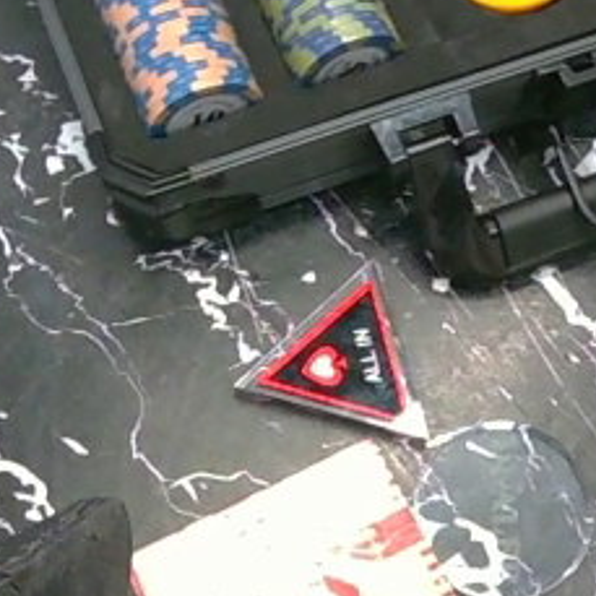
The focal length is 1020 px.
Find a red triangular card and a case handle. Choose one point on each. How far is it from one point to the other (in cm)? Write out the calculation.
Red triangular card: at (339, 368), depth ≈ 36.3 cm
Case handle: at (485, 251), depth ≈ 36.7 cm
Gap across the image ≈ 6.7 cm
Depth gap = 36.7 - 36.3 = 0.4 cm
Straight-line distance = sqrt(gap across the image^2 + depth gap^2) = sqrt(6.7^2 + 0.4^2) = 6.7 cm
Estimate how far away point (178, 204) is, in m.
0.340
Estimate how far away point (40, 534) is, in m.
0.123
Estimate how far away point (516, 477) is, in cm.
36.5
